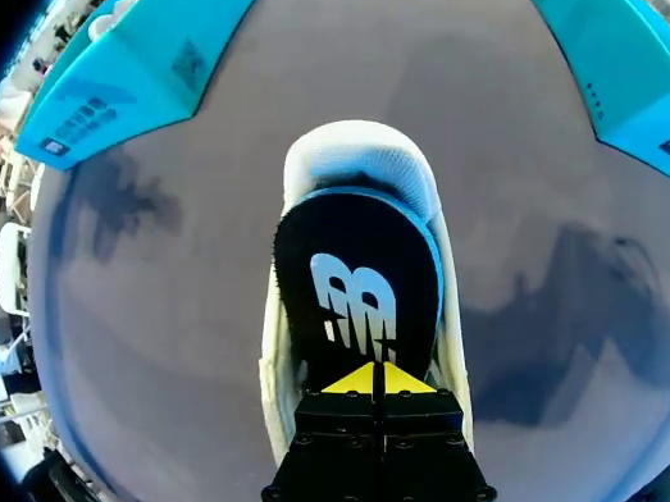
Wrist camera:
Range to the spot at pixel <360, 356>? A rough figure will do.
10 centimetres.
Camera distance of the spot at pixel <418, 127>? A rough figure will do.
19 centimetres.
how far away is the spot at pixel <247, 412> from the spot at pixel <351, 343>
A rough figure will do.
15 centimetres.
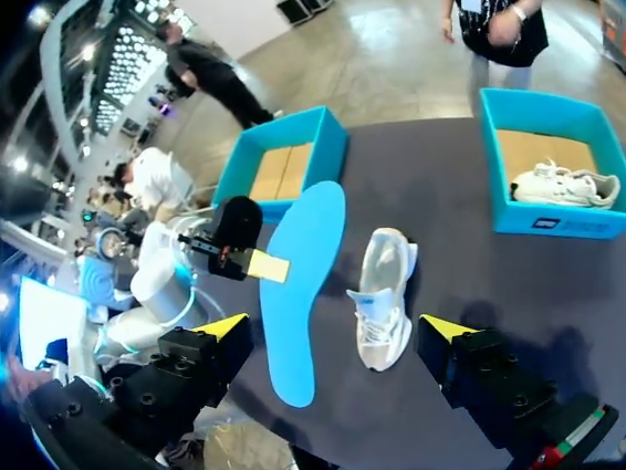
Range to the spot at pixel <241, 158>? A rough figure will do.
78 centimetres.
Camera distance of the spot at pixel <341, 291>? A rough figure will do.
54 centimetres.
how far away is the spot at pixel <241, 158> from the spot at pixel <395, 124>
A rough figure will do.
53 centimetres.
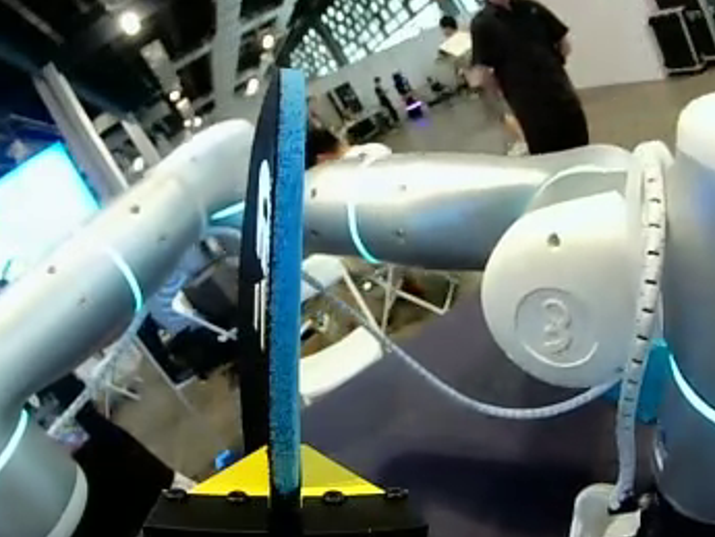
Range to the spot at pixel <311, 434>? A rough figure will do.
86 centimetres.
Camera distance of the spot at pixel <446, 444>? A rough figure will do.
67 centimetres.
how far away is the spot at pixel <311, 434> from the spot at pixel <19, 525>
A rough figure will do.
70 centimetres.
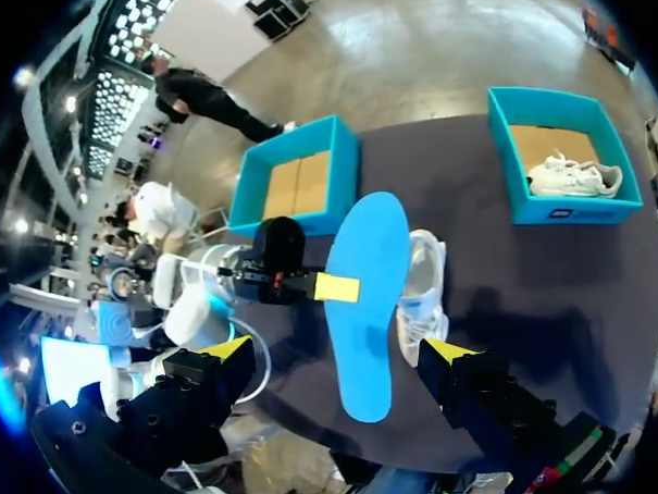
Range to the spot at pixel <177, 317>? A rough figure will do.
31 centimetres.
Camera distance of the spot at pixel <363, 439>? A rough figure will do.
45 centimetres.
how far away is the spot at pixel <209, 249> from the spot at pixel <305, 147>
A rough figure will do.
49 centimetres.
